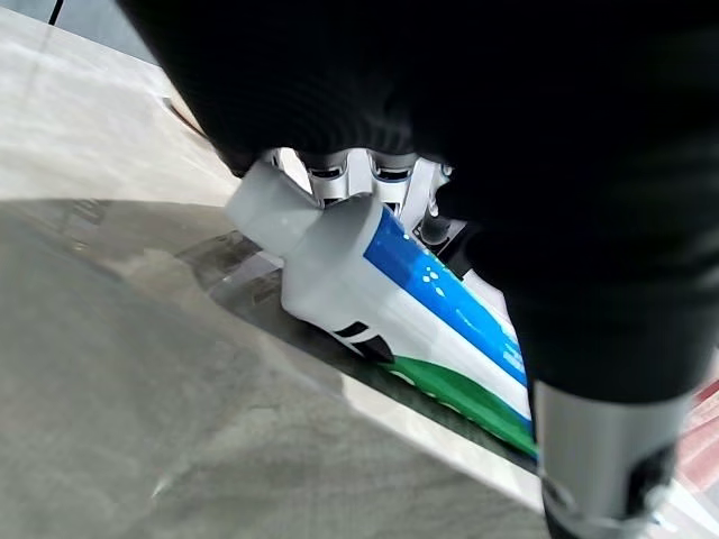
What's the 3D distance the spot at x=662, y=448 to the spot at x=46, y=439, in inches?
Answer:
6.6
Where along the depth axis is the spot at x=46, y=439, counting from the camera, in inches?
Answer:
4.6
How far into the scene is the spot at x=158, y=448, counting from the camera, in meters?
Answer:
0.121
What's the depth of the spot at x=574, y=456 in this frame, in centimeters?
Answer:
7.2
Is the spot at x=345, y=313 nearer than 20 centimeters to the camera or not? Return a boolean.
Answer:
True
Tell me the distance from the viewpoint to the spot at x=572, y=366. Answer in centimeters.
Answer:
6.1
